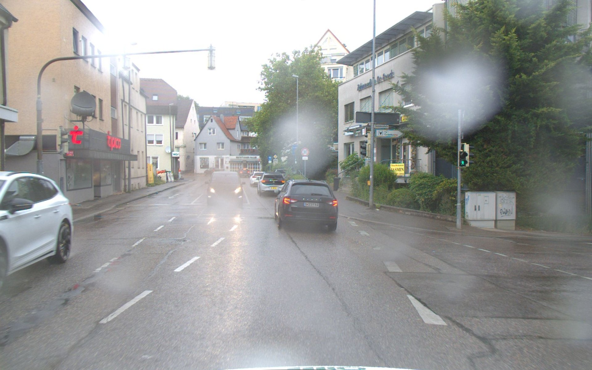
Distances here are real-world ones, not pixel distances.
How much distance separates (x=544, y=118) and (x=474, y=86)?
3081mm

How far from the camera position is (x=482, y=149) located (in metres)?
20.9

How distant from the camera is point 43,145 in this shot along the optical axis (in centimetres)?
1895

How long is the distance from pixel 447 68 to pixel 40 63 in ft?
58.9

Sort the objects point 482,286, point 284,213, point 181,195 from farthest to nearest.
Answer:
point 181,195, point 284,213, point 482,286

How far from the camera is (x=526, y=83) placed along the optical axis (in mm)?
18860

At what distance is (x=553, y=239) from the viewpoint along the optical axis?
18.6 m

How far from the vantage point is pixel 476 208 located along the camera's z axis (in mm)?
20349

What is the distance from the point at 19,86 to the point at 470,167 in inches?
788

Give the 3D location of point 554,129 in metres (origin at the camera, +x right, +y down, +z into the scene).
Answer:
(10.48, -2.05, 20.59)

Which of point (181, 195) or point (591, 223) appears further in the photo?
point (181, 195)

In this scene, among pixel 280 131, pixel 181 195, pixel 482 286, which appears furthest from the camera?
pixel 280 131

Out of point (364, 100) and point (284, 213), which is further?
point (364, 100)

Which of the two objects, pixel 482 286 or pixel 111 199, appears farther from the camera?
pixel 111 199

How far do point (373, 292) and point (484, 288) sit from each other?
1.92 metres

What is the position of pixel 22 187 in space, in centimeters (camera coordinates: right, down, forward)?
(-433, 8, 774)

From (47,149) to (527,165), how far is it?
814 inches

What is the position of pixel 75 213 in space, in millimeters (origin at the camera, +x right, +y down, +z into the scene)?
(-4416, 591, 9736)

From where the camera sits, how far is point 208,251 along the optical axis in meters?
10.4

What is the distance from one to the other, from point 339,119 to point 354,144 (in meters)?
4.43

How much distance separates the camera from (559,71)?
19.9 m

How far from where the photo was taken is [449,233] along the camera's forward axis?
667 inches

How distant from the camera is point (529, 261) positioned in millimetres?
10998
